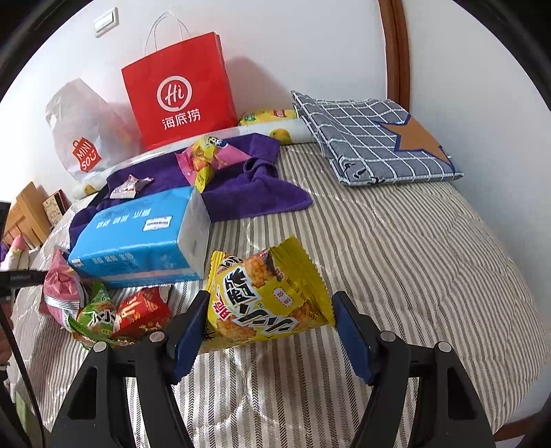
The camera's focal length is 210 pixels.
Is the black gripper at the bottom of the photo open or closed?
Open, with its jaws apart
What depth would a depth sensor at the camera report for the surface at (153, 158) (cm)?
37.1
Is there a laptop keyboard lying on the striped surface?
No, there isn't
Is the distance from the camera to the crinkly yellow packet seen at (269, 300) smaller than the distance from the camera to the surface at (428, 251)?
yes
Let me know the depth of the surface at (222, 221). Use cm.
24.5
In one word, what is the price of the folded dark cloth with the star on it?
Unknown
